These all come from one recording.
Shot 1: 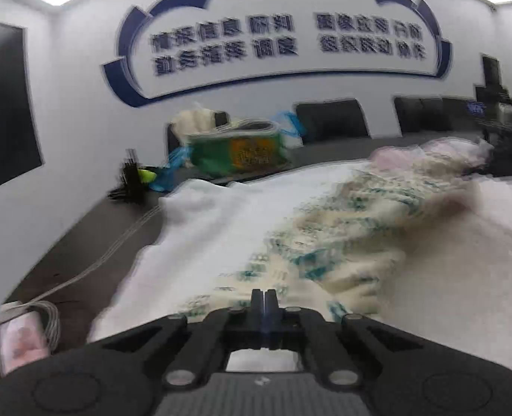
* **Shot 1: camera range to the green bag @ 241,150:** 0.8m.
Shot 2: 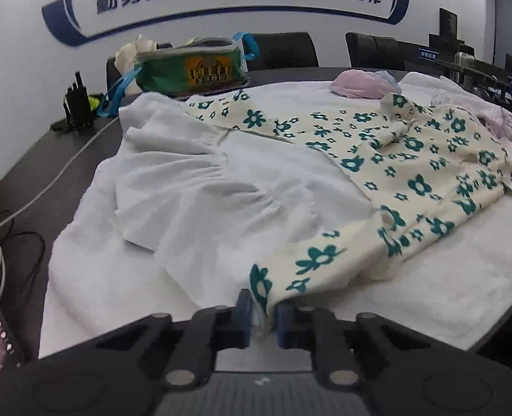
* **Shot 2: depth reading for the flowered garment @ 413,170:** 0.3m.
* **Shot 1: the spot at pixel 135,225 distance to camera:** 0.6m.
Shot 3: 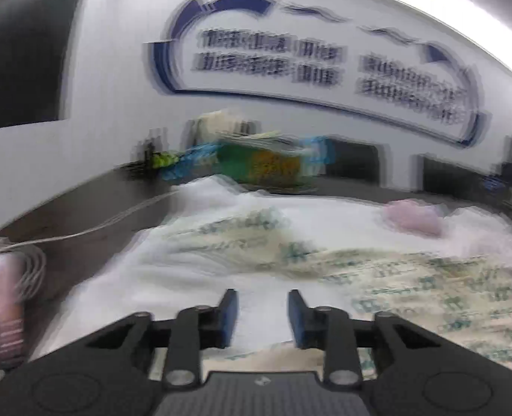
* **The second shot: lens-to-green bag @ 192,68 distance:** 0.7m.
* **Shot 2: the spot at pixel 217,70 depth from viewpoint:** 0.7m.
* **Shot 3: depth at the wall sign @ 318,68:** 2.5m.
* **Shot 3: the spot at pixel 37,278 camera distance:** 0.3m.
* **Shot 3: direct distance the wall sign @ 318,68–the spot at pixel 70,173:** 2.6m.
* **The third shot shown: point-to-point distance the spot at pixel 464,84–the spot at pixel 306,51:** 2.1m.
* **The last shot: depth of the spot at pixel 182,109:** 2.6m.
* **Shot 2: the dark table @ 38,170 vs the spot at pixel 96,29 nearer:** The dark table @ 38,170.
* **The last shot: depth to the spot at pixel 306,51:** 2.5m.
